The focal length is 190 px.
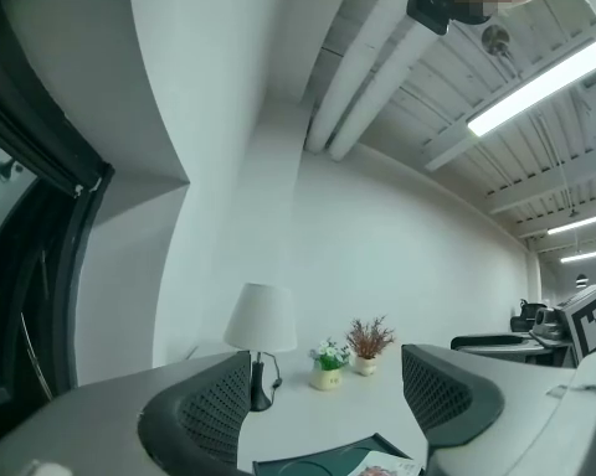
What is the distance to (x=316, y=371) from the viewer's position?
57.8cm

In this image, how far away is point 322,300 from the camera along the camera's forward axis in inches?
52.61

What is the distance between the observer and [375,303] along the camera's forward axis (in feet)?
4.672

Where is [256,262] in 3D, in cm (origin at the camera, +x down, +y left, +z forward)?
(14.0, 24.6, 109.1)

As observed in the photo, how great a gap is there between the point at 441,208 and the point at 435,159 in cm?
62.7

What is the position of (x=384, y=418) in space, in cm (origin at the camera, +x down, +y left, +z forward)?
(52.1, -23.2, 35.9)

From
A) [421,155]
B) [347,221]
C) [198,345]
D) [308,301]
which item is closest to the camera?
[198,345]

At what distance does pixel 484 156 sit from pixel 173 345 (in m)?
3.339

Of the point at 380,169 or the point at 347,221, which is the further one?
the point at 380,169

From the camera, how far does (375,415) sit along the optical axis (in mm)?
378

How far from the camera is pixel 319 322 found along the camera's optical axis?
1.289 metres

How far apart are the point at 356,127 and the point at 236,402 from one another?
1.589 m

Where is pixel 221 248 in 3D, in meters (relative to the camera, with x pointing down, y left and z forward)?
(0.057, 0.441, 1.056)

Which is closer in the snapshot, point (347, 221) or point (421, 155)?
point (347, 221)

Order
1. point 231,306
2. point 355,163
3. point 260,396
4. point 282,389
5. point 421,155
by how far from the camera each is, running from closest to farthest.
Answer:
point 260,396
point 282,389
point 231,306
point 355,163
point 421,155

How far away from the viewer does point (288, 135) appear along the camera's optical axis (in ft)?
4.497

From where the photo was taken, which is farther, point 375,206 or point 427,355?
point 375,206

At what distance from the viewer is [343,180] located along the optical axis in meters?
1.649

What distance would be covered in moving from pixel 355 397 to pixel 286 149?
1503 millimetres

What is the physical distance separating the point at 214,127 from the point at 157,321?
59.1 cm

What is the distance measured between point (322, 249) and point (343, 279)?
0.956 ft

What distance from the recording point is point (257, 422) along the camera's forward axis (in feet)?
1.138

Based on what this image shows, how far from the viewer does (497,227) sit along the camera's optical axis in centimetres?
231.0
